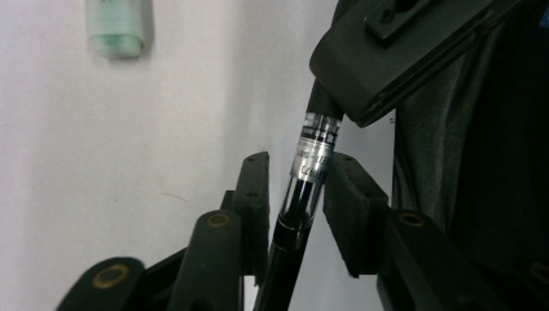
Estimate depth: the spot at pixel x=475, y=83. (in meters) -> 0.222 m
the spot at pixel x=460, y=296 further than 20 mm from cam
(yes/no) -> Yes
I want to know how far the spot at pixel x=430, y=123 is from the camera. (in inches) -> 9.1 in
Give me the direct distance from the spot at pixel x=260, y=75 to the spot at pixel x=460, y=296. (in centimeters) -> 12.7 cm
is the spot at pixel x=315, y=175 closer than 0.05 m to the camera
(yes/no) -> No
